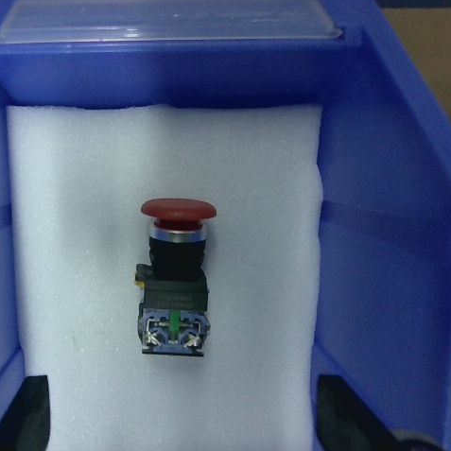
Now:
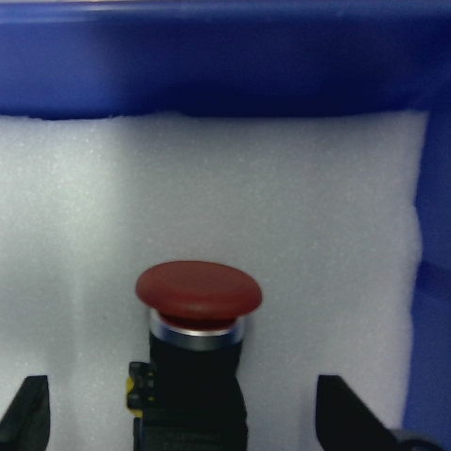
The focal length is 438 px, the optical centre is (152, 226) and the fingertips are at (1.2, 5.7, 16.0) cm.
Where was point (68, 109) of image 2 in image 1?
[101, 102]
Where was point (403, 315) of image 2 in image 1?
[312, 236]
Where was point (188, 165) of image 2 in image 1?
[174, 138]
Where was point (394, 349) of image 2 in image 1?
[308, 259]
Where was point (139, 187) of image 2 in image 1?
[143, 152]
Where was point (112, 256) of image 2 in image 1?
[126, 196]
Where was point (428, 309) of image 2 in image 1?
[329, 233]
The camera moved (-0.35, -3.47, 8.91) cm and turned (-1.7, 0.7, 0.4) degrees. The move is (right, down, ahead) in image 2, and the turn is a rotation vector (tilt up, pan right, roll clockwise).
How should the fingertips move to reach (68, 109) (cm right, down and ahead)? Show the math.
In image 1: (101, 102)
Lens distortion: small
Without the rotation = (101, 102) rotated by (1.7, -0.7, -0.4) degrees = (94, 88)
Parallax in x = 94 - 68 = 26 px
Pixels from centre = 94 - 152 = -58 px
Depth = (focal length * move right - pixels from centre * move ahead) / parallax = (438 * (-0.35) - (-58) * 8.91) / 26 = (-153.3 - (-516.78)) / 26 = 363.48 / 26 = 14.0 cm
Right of the camera = (x - centre x) * depth / focal length = (68 - 152) * 14.0 / 438 = -2.7 cm
Down from the camera = (y - centre y) * depth / focal length = (109 - 226) * 14.0 / 438 = -3.7 cm
Offset = (right, down, depth) - fingertips = (-2.7, -3.7, 14.0) - (1.2, 5.7, 16.0) = (-3.9, -9.4, -2.0) cm
Between the fingers? no
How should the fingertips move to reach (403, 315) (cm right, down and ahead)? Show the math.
In image 1: (312, 236)
Lens distortion: small
Without the rotation = (312, 236) rotated by (1.7, -0.7, -0.4) degrees = (306, 222)
Parallax in x = 306 - 403 = -97 px
Pixels from centre = 306 - 152 = 154 px
Depth = (focal length * move right - pixels from centre * move ahead) / parallax = (438 * (-0.35) - 154 * 8.91) / (-97) = (-153.3 - 1372.14) / (-97) = -1525.44 / (-97) = 15.7 cm
Right of the camera = (x - centre x) * depth / focal length = (403 - 152) * 15.7 / 438 = 9.0 cm
Down from the camera = (y - centre y) * depth / focal length = (315 - 226) * 15.7 / 438 = 3.2 cm
Offset = (right, down, depth) - fingertips = (9.0, 3.2, 15.7) - (1.2, 5.7, 16.0) = (7.8, -2.5, -0.3) cm
Between the fingers? no
